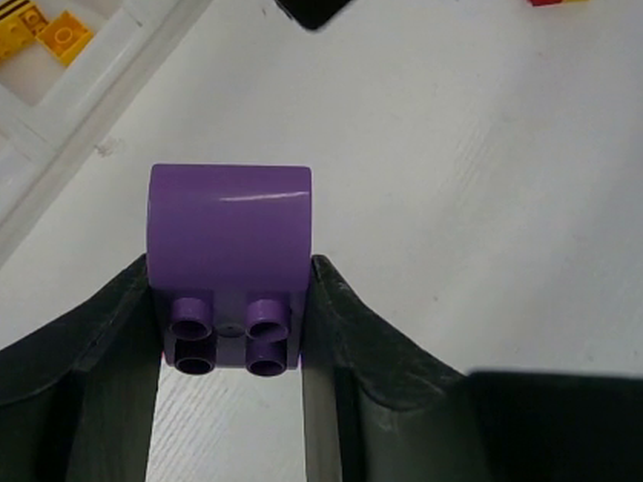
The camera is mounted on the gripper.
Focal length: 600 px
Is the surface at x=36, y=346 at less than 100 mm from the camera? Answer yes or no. Yes.
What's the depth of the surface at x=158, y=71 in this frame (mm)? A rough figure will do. 425 mm.
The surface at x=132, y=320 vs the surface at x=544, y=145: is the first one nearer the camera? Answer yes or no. Yes.
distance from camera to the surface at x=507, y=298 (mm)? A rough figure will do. 370 mm.
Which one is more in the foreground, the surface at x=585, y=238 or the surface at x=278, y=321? The surface at x=278, y=321.
